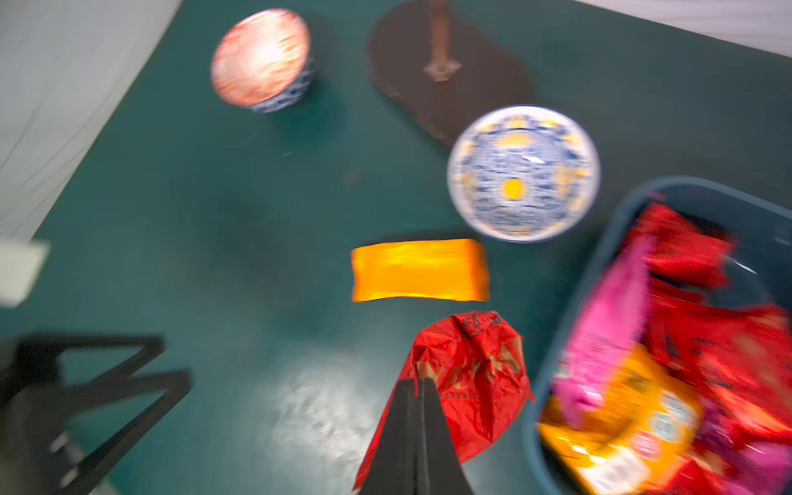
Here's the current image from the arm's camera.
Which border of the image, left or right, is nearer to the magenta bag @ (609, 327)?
Right

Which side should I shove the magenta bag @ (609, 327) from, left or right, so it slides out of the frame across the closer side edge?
Left

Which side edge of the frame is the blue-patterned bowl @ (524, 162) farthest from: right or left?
Left

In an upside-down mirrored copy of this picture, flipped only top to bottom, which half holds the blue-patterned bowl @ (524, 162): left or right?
Right

